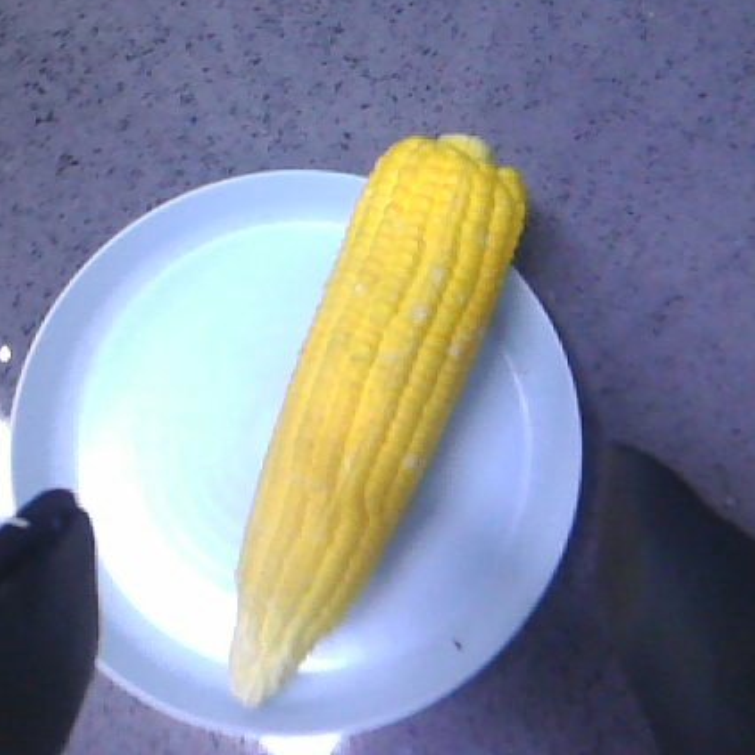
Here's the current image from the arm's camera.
The width across the corn at 414,286 works out to 0.048 m.
Judging from the image, the corn at 414,286 is about 0.183 m long.
